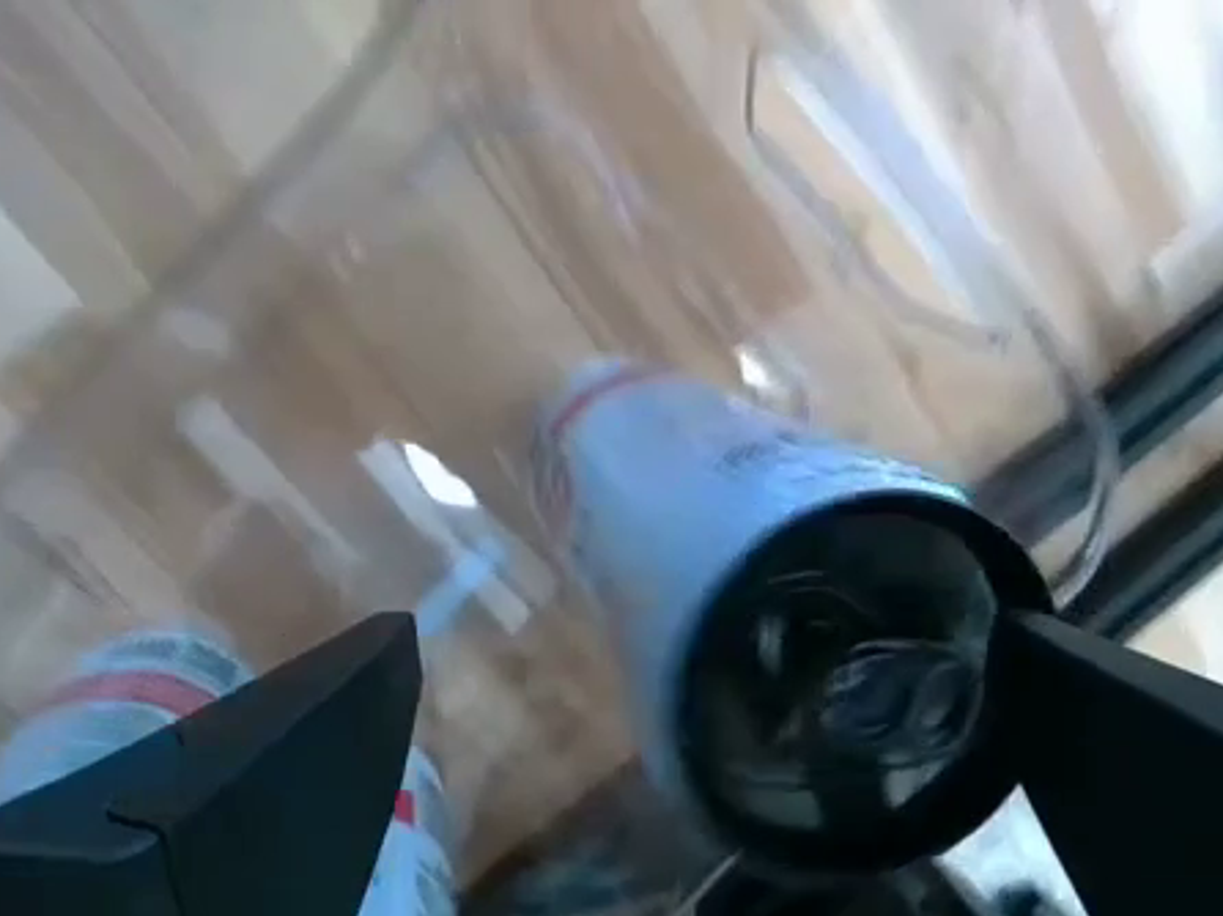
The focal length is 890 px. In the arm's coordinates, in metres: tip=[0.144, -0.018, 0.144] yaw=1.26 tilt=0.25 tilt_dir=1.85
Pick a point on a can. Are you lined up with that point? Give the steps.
Can: pixel (799, 574)
Where the gripper would land: (717, 645)
Error right in the picture ≈ 0.011 m
Error up in the picture ≈ 0.007 m
Picture right, in the arm's axes = (cos(yaw), sin(yaw)) = (cos(1.26), sin(1.26)) = (0.306, 0.952)
Picture up, in the arm's axes = (-sin(yaw), cos(yaw)) = (-0.952, 0.306)
Move = error right × picture right + error up × picture up = 0.011 × (0.306, 0.952) + 0.007 × (-0.952, 0.306) = (-0.003, 0.013) m
New position = tip + move = (0.144, -0.018) + (-0.003, 0.013) = (0.141, -0.005) m
Length of the move = √((-0.003)² + 0.013²) = 0.013 m
Lined up (within 0.02 m)? 0.013 < 0.02, so yes
